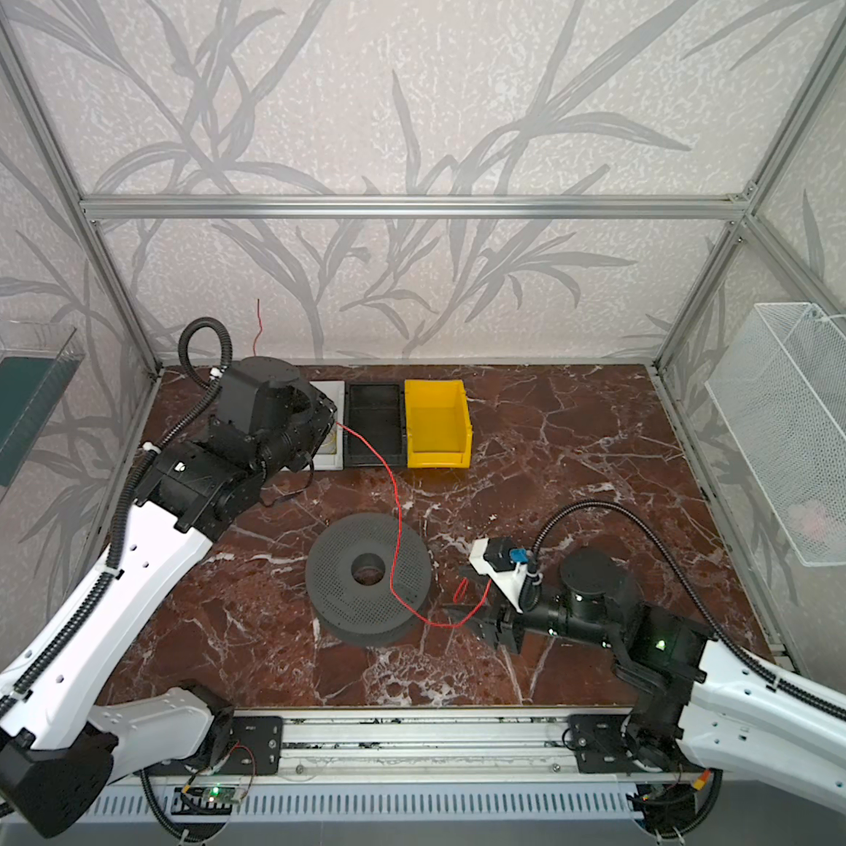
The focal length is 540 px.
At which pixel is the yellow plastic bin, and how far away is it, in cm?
(435, 412), 114.0 cm
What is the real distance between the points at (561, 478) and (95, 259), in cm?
99.2
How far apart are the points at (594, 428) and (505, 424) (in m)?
0.184
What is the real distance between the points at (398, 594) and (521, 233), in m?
0.703
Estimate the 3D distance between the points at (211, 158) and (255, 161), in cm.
7.4
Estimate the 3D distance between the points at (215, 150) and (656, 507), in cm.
101.2
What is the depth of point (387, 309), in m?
1.174
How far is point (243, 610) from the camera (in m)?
0.879
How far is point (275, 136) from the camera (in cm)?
89.5
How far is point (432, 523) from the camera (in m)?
0.984
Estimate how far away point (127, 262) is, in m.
1.069
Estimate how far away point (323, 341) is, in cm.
124.0
